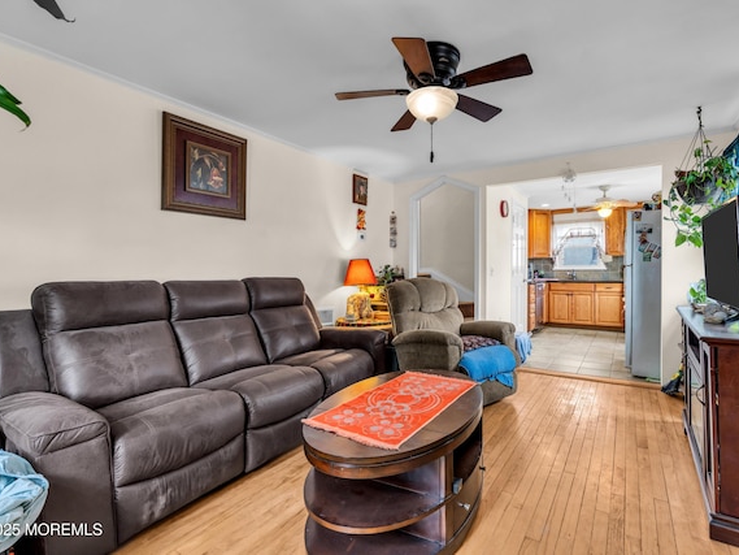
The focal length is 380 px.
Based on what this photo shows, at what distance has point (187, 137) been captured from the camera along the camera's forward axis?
2897 mm

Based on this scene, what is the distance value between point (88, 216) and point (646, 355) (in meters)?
4.86

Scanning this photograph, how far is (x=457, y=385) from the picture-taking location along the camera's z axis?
202 centimetres

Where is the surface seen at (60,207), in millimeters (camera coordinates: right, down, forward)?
(-1793, -409, 2325)

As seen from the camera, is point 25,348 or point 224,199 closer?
point 25,348

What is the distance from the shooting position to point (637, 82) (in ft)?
7.86

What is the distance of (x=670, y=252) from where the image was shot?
3368 millimetres

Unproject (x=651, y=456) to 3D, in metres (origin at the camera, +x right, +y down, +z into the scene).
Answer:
(1.72, 1.09, 2.23)

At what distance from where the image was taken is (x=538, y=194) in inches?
227

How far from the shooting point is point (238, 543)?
65.0 inches

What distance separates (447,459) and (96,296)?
6.76 ft

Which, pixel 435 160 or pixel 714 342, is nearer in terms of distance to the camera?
pixel 714 342

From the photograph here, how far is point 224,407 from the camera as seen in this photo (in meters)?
2.00

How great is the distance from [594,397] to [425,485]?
2.53 metres

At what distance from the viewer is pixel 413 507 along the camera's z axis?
145 cm

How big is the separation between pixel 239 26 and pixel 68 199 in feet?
4.71

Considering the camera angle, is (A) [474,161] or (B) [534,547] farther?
(A) [474,161]

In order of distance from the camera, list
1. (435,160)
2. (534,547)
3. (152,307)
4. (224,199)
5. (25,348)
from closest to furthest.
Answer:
(534,547), (25,348), (152,307), (224,199), (435,160)

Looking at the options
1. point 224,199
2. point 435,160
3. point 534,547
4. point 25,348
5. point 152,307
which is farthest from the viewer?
point 435,160

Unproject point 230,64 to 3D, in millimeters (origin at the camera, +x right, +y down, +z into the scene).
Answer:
(-819, -1267, 2319)

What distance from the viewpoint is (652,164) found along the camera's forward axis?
11.4 ft

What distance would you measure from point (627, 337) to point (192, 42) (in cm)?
471

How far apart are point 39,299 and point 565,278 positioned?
7.78 m
